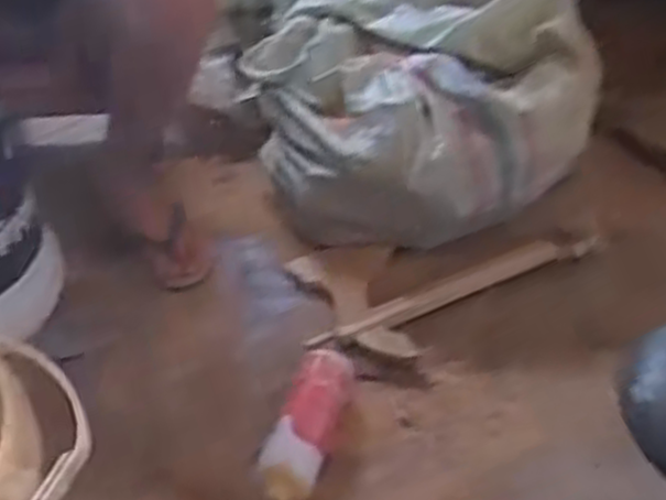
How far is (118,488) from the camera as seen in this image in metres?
0.867

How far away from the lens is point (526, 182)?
1147mm

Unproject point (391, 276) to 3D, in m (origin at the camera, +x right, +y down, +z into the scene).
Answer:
(0.083, 0.040, 1.265)

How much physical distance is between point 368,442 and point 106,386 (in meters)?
0.367

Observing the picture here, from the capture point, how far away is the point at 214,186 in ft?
4.683

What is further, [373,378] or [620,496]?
[373,378]

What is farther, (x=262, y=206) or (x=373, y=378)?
(x=262, y=206)

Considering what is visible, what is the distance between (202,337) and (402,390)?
0.278 m

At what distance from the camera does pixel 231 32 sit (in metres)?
1.505

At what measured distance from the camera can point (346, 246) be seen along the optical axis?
1.235 m

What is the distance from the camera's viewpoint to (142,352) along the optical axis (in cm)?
113.2

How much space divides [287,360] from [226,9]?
67.5 cm

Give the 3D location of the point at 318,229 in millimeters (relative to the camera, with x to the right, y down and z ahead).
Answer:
(-21, -29, 1232)

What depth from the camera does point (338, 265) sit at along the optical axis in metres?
1.249

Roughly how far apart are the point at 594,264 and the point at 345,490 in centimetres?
49.6

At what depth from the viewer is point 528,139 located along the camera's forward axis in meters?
1.128

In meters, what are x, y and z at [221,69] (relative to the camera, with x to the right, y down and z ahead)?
(-0.192, -0.310, 1.479)

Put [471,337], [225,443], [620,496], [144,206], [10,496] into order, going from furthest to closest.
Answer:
[144,206], [471,337], [225,443], [620,496], [10,496]

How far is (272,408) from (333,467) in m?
0.138

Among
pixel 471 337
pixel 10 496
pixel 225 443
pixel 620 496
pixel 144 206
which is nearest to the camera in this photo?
pixel 10 496

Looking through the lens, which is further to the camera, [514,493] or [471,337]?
[471,337]

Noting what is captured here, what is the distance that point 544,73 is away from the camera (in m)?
1.185

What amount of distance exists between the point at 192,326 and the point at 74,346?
0.176 meters
